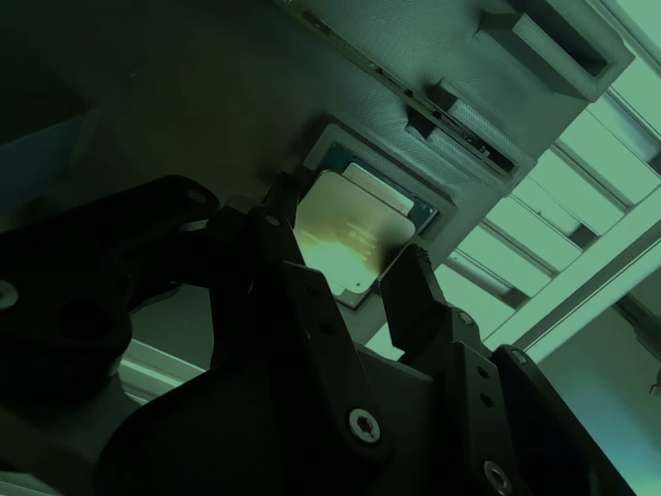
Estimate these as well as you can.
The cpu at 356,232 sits 15.0 cm from the camera.
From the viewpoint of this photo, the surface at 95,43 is 12.9 cm away.
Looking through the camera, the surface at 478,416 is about 7.7 cm away.
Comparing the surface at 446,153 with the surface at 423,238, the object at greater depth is the surface at 423,238.
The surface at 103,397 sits 6.3 cm from the camera.
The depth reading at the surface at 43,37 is 12.8 cm.
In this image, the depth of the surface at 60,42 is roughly 12.9 cm.
